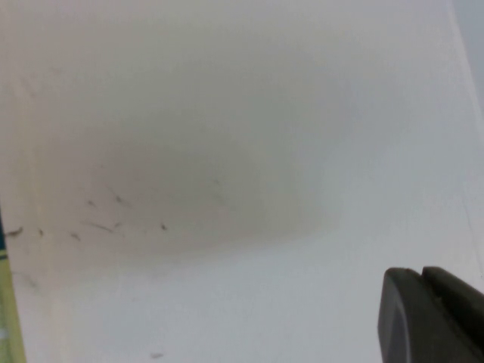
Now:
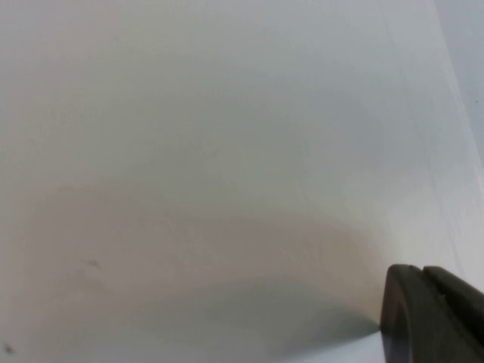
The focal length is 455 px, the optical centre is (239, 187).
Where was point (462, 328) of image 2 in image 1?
on the gripper
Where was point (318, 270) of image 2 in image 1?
[354, 237]
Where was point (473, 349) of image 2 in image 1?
on the gripper
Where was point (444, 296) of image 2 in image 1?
on the gripper
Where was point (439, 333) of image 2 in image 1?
on the gripper
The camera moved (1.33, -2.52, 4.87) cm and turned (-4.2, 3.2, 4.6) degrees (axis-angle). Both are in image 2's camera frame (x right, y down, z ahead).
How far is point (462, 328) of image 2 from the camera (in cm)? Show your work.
Same point in image 1: it moves with the camera, so can't triangulate
Depth: about 8.3 cm
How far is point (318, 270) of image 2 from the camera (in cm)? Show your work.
Same point in image 1: (354, 237)
Lens distortion: small
Without the rotation = (354, 237) rotated by (4.2, -3.2, -4.6) degrees = (329, 195)
Parallax in y = 195 - 270 = -75 px
Pixels from centre = 195 - 187 = 8 px
Depth = (focal length * move down - pixels from centre * move ahead) / parallax = (455 * (-2.52) - 8 * 4.87) / (-75) = (-1146.6 - 38.96) / (-75) = -1185.56 / (-75) = 15.8 cm
